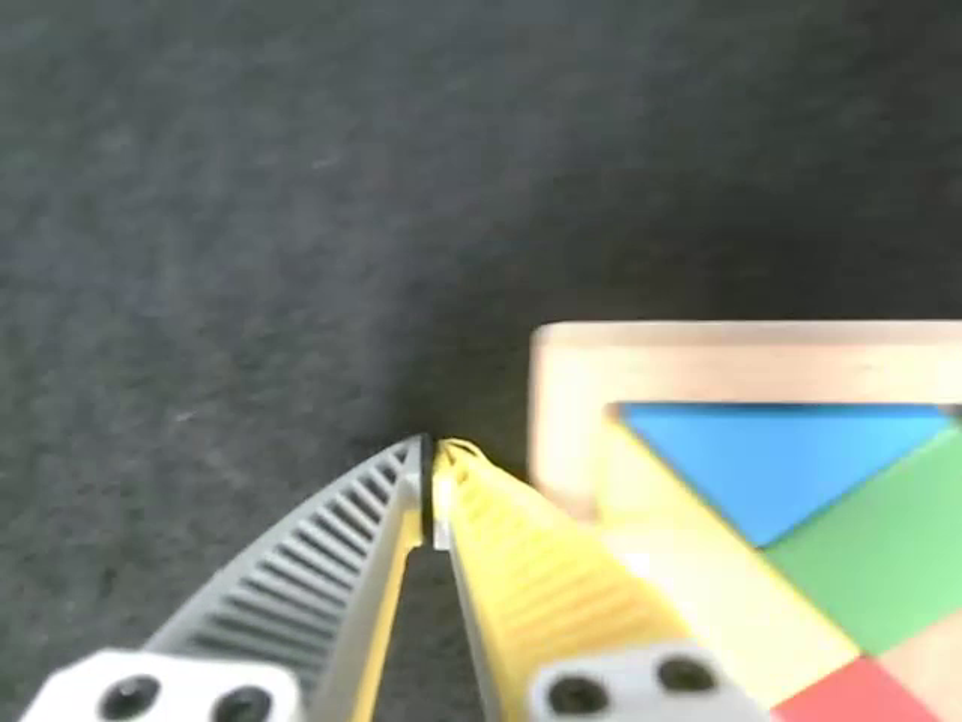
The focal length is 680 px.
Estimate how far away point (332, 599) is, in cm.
8.6
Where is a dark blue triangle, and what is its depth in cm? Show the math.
Location: (767, 462)
Opposite edges: (786, 405), (786, 533)
Size in the image = 533 - 405 = 128 px
True size ~ 2.2 cm
Distance from the camera = focal length * true size / size in the image = 680 * 2.2 / 128 = 11.7 cm
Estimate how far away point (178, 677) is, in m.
0.070
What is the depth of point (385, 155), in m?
0.111
